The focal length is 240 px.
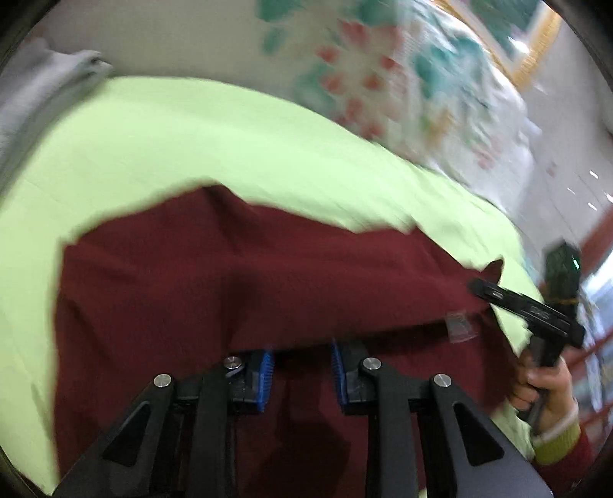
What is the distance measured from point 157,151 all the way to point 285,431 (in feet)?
0.746

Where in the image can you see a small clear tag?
[461, 326]

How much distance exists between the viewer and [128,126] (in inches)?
6.24

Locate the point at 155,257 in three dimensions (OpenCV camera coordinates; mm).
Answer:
(-88, 0, 124)

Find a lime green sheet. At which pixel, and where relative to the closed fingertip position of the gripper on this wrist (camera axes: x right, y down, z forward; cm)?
(192, 138), offset (-10.3, -14.8, 5.6)

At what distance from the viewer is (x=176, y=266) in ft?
0.408

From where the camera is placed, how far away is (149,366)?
0.303 ft

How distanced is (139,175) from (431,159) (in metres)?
0.519

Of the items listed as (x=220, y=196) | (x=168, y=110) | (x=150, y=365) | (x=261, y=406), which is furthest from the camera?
(x=168, y=110)

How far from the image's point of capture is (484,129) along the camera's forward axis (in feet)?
1.286

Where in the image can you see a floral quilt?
[402,77]

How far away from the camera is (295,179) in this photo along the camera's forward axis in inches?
8.65

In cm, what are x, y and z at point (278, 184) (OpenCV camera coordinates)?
(-2.0, -6.6, 20.5)

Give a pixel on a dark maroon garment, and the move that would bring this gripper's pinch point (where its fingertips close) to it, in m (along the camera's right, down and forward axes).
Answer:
(230, 276), offset (-0.037, -0.025, -0.008)

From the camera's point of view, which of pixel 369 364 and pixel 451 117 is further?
pixel 451 117

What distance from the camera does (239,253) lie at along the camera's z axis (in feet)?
0.471

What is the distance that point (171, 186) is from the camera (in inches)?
6.19

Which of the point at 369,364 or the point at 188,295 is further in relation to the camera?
the point at 188,295

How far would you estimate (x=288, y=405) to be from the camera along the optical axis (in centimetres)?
11.0

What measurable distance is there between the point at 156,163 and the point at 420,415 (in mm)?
232

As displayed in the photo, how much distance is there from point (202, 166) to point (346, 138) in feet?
0.735

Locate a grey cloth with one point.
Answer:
(46, 84)
